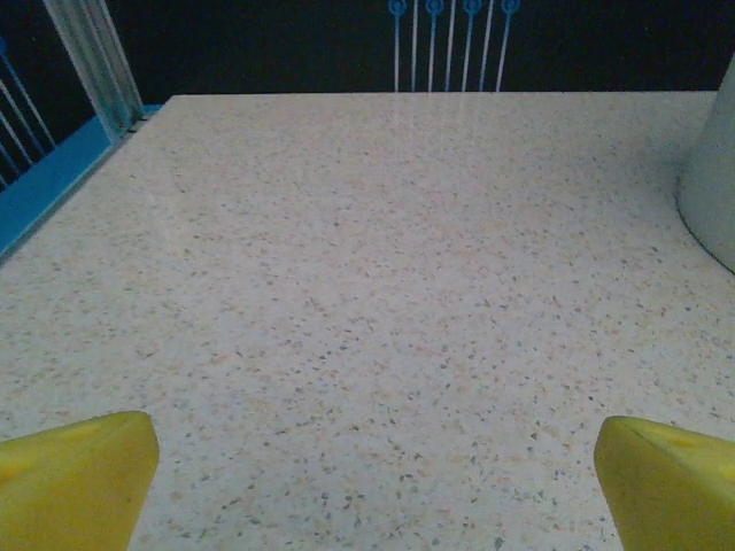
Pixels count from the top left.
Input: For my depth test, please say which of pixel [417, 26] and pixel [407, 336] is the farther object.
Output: Pixel [417, 26]
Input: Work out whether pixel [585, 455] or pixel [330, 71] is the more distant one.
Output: Pixel [330, 71]
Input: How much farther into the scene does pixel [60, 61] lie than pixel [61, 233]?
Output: Around 4.9 inches
